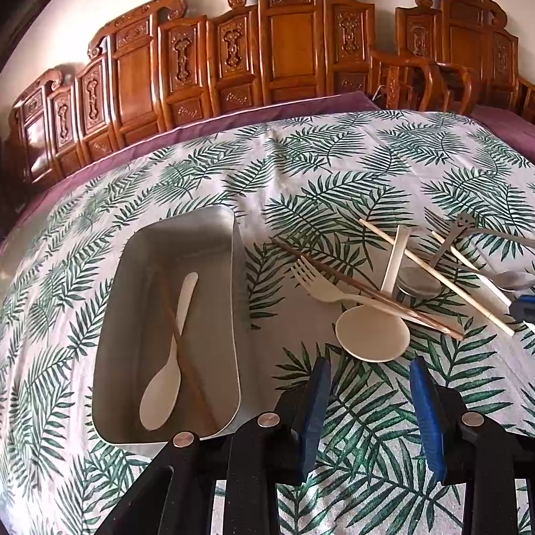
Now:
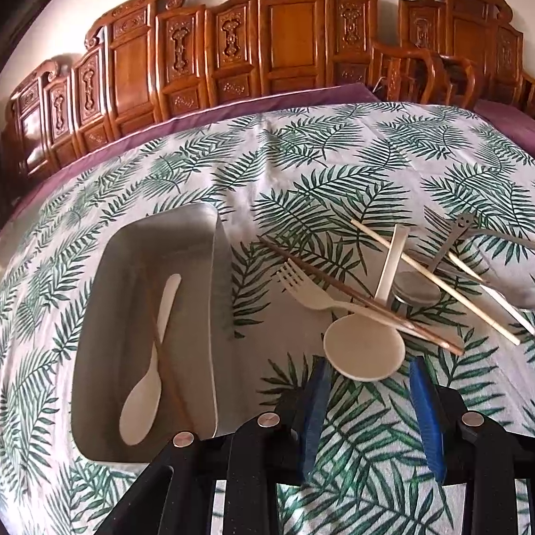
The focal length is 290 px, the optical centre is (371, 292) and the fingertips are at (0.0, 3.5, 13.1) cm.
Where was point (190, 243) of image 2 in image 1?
[203, 246]
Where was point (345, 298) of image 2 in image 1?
[354, 291]
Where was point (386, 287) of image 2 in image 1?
[391, 281]
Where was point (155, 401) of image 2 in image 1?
[174, 390]
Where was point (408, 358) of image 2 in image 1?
[411, 348]
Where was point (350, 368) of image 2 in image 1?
[360, 353]
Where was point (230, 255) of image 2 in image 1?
[244, 256]
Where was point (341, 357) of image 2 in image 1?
[351, 343]
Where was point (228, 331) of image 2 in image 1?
[244, 323]
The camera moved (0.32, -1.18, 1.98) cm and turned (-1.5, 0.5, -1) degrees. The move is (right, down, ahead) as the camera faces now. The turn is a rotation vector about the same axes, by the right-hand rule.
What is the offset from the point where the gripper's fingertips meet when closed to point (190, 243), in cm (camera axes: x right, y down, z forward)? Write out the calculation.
Same point in image 1: (203, 246)
Lens distortion: too large to triangulate
Depth by eye ≈ 23.3 cm
Right of the camera ≈ -17.1 cm
Down from the camera ≈ -4.7 cm
From the fingertips = (right, down, depth) − fingertips = (-17.1, -4.7, 23.3) − (0.0, 3.5, 13.1) = (-17.1, -8.2, 10.2) cm
Would closing now pinch that exact spot? no
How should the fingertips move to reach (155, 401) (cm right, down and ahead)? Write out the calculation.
Same point in image 1: (174, 390)
Lens distortion: too large to triangulate
Depth by eye ≈ 14.9 cm
Right of the camera ≈ -15.0 cm
Down from the camera ≈ 7.5 cm
From the fingertips = (right, down, depth) − fingertips = (-15.0, 7.5, 14.9) − (0.0, 3.5, 13.1) = (-15.0, 4.0, 1.8) cm
Would closing now pinch that exact spot? no
